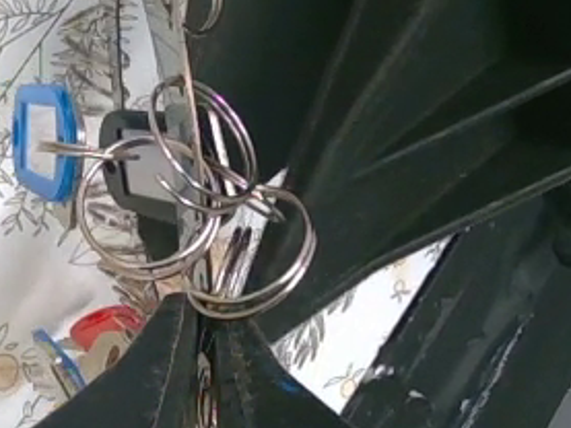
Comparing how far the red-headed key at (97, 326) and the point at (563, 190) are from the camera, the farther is the point at (563, 190).
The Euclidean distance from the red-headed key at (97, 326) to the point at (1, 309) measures 1.4 in.
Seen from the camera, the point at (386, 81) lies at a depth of 5.7 in.
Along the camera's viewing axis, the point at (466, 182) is 6.8 in out.
